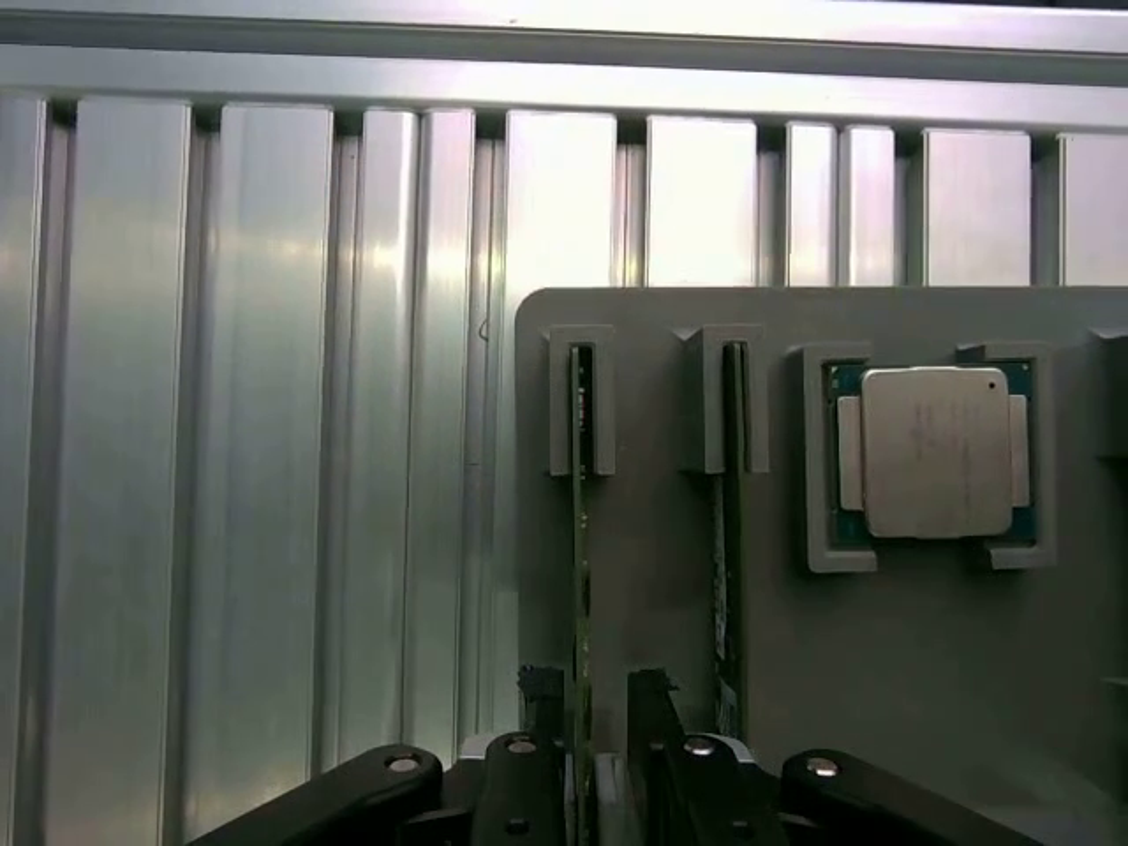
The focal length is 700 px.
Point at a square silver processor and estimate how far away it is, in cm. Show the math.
Position in the image: (938, 480)
Edge pixels: (938, 367), (938, 538)
Apparent size = 538 − 367 = 171 px
True size ≈ 4.3 cm
Distance from the camera = focal length × true size / apparent size = 700 × 4.3 / 171 = 17.6 cm
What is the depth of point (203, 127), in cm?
19.4
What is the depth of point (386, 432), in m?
0.19
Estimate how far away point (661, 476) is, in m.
0.18
